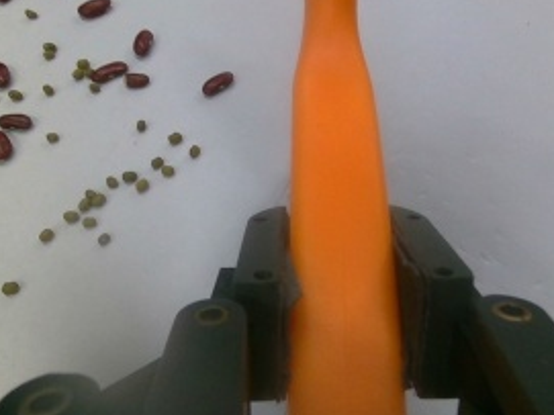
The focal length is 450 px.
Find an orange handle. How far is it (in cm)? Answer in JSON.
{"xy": [346, 405], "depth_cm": 7.1}
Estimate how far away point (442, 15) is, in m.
0.228
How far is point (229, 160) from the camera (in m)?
0.186
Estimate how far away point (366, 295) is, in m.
0.081
